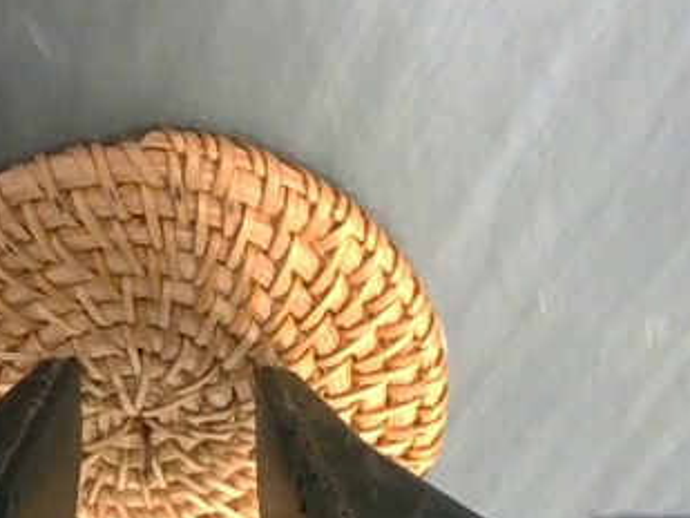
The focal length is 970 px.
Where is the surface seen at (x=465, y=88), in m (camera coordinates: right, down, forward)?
(0.016, -0.024, 0.139)

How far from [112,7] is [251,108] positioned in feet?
0.078

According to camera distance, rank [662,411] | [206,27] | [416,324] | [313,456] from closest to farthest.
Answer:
[313,456] < [206,27] < [416,324] < [662,411]

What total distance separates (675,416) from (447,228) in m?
0.061

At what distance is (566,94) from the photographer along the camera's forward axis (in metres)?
0.143

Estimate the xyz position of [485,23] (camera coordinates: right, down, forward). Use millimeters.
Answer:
(18, -32, 135)

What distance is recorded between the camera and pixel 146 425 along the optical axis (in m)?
0.154

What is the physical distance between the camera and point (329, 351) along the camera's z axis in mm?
153

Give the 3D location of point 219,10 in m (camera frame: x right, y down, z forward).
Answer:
(-0.017, -0.033, 0.126)

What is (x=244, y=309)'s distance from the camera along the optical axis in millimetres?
146

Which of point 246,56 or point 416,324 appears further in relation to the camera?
point 416,324

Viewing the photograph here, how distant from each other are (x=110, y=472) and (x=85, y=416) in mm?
11

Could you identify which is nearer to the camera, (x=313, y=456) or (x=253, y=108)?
(x=313, y=456)

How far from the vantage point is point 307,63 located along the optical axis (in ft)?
0.434

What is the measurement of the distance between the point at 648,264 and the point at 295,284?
57 millimetres

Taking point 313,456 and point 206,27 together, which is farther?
point 206,27

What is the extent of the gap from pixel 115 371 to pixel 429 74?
0.214ft

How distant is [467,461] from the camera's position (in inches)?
7.02

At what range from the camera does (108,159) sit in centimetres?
13.1

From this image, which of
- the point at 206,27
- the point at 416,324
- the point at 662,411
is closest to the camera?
the point at 206,27

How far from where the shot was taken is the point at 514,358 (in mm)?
168

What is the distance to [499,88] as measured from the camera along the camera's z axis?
141 millimetres

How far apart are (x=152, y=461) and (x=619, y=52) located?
94mm
